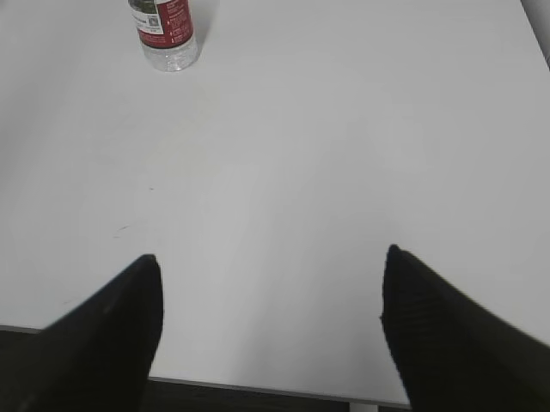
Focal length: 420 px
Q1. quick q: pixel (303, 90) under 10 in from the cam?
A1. no

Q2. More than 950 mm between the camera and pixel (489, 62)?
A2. no

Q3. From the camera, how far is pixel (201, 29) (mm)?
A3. 545 mm

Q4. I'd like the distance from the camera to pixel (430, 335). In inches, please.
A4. 3.6 in

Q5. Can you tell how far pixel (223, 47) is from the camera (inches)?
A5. 20.7 in

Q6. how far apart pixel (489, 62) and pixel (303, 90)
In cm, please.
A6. 23.1 cm

